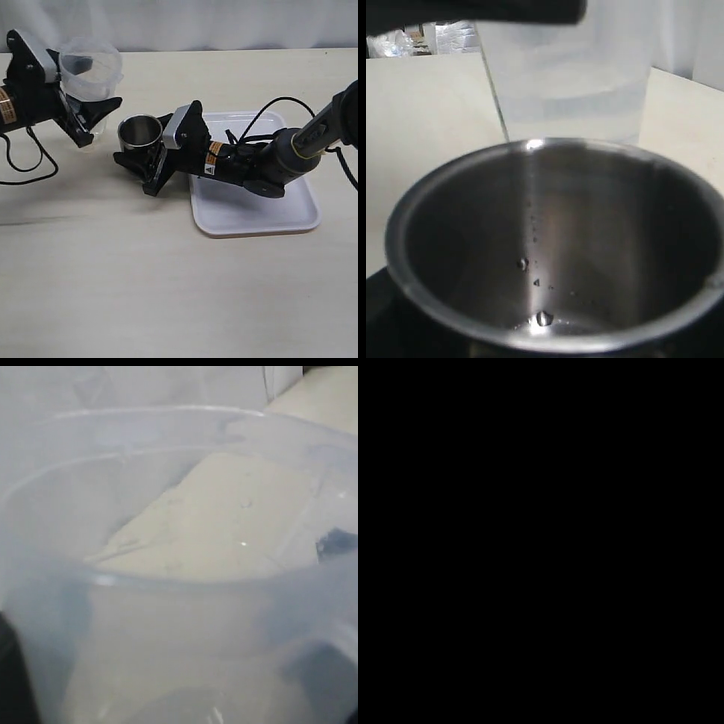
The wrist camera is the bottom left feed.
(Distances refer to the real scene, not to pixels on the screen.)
est. distance point (78, 407) to point (109, 406) - 0.047 m
camera-to-point (109, 406) distance - 0.461 m
direct distance point (171, 397)–point (191, 391) - 0.052 m
point (171, 397) depth (from camera) - 0.544 m
point (78, 407) camera depth - 0.428 m
